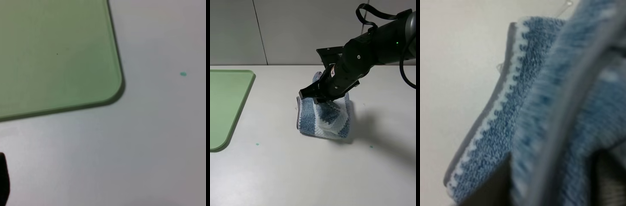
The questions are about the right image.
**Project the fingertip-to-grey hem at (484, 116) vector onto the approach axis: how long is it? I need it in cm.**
6.9 cm

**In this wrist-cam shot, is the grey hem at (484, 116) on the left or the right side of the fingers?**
left

